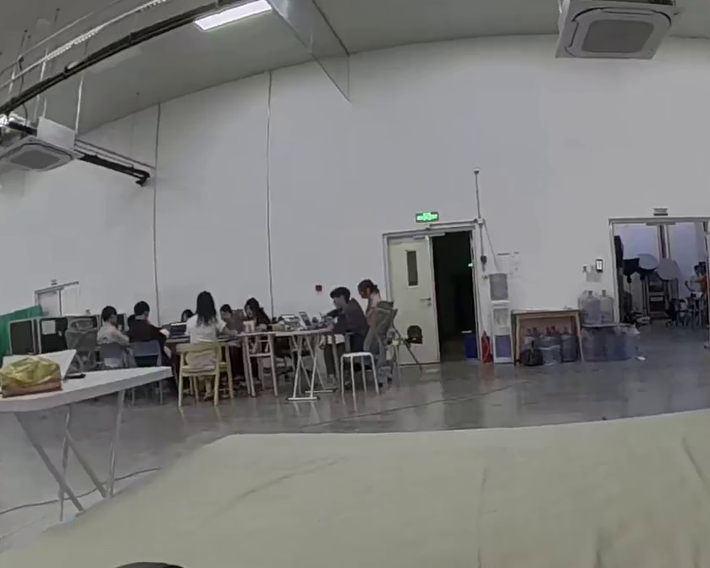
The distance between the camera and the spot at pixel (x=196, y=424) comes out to 428 centimeters.
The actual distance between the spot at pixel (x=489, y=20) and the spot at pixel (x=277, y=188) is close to 440 centimeters.
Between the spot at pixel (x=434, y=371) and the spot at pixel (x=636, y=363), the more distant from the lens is the spot at pixel (x=434, y=371).
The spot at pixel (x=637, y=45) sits 368 centimeters from the camera.
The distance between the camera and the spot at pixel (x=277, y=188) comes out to 818 centimeters.
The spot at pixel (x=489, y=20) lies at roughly 677 centimeters from the camera.
